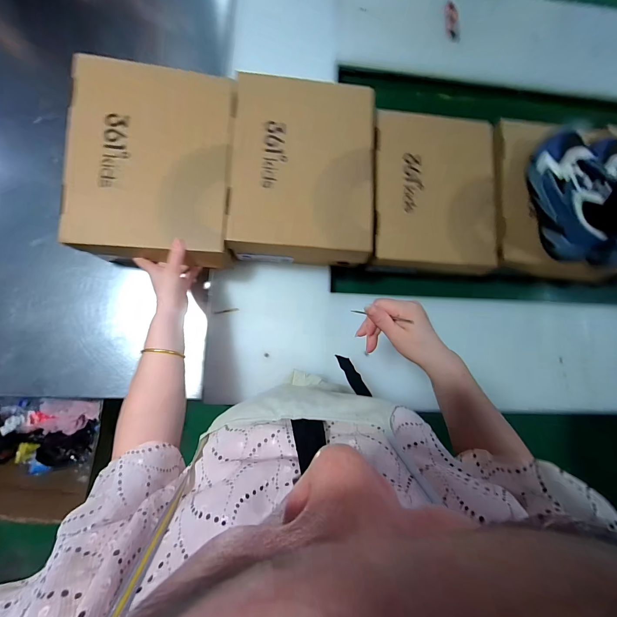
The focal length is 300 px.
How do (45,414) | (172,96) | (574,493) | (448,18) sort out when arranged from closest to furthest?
(574,493)
(172,96)
(448,18)
(45,414)

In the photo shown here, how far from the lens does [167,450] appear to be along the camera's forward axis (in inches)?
12.00

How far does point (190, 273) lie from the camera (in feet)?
1.726

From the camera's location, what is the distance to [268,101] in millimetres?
530

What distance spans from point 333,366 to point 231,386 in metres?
0.206

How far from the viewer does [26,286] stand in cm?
57.0

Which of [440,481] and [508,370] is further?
[508,370]

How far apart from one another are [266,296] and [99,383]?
1.157 ft

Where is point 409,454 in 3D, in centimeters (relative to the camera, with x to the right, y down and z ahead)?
(8.9, 12.9, 26.4)

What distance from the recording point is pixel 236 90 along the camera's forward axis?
52.3 centimetres

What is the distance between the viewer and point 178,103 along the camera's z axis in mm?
503

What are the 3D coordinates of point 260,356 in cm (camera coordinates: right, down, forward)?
(-9.6, 9.6, 60.7)

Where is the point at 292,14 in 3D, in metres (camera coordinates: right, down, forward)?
(-0.036, -0.667, 0.682)

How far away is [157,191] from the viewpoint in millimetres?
498

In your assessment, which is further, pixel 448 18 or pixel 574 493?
pixel 448 18

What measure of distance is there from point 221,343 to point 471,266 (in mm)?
527

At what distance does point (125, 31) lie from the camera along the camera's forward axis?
86.1 cm

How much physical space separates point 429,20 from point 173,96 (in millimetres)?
652

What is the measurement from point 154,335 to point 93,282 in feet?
0.845

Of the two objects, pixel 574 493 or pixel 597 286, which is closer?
pixel 574 493

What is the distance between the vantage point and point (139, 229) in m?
0.495

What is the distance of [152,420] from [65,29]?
1.167 metres

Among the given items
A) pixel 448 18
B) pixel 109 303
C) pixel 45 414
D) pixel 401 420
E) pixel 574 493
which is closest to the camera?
pixel 574 493
